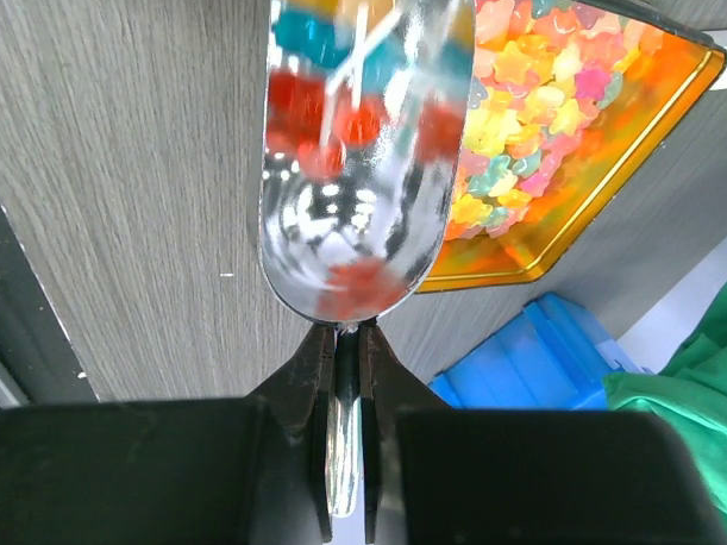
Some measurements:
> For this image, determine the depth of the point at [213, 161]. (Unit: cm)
22.3 centimetres
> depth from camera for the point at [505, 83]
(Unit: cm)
23.3 centimetres
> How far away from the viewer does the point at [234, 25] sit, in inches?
7.1 inches
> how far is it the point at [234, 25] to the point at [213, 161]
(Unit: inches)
2.5 inches
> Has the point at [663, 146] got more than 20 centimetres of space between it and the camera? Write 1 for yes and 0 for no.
1
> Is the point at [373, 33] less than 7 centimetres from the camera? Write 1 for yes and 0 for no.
0
